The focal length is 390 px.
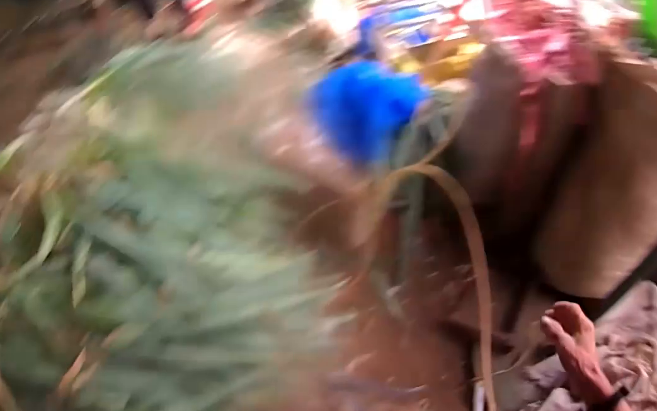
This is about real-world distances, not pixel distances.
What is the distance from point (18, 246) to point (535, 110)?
4.205ft

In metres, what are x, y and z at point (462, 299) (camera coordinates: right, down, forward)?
(0.394, 0.282, 1.070)

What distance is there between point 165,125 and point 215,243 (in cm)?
65.7

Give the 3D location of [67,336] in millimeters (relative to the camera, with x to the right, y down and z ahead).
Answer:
(-418, 235, 505)

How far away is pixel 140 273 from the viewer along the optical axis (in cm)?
61.7

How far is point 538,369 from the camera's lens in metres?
0.799

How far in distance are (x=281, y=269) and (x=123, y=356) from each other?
13.18 inches

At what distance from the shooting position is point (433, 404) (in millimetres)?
853

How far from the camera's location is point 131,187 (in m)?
0.792

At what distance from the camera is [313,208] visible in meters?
1.022

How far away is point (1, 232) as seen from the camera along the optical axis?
2.246 feet

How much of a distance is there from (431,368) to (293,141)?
0.755 metres

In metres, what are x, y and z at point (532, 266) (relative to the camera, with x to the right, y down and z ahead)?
(0.548, 0.179, 0.928)

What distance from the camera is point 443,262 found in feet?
3.688

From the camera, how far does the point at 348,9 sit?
198.0cm

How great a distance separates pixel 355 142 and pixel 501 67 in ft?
1.439

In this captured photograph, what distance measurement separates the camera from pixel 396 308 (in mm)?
1062
